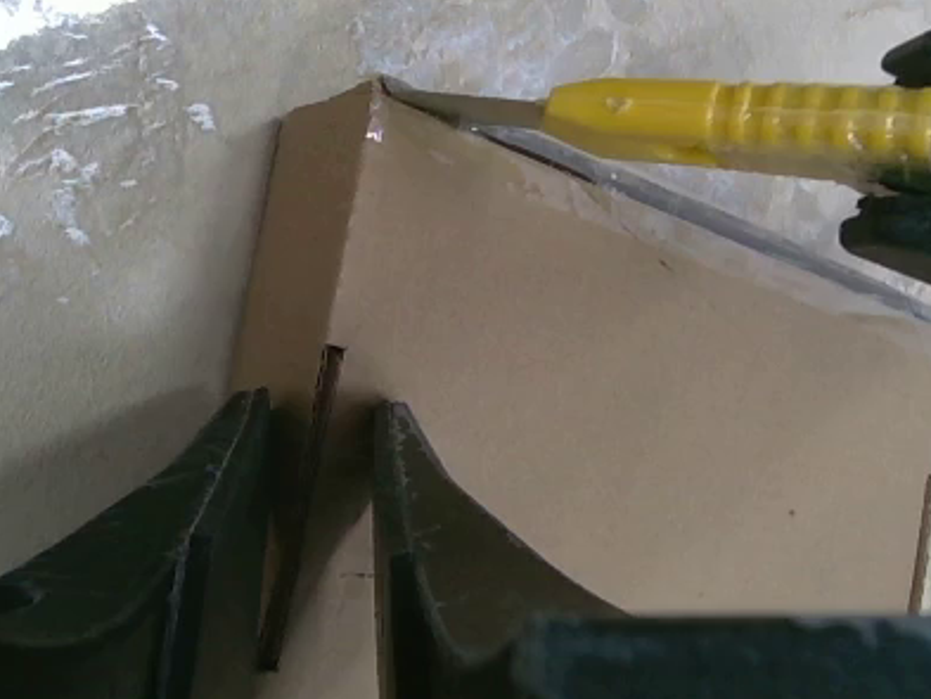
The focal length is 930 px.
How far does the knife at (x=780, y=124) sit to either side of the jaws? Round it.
Right by 6 cm
